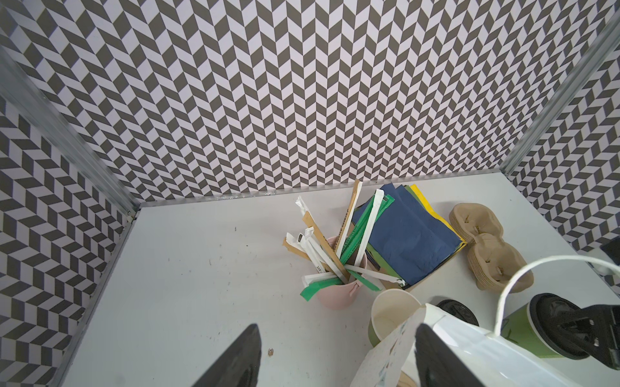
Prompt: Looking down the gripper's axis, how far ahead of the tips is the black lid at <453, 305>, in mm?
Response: 241mm

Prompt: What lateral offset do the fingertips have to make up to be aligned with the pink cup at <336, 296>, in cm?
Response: right 1.5cm

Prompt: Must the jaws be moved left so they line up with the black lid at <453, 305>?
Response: nope

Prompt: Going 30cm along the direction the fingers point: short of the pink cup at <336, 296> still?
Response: nope

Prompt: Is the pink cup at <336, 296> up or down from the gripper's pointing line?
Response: down

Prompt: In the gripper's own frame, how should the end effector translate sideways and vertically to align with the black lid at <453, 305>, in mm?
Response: right 246mm, then down 269mm

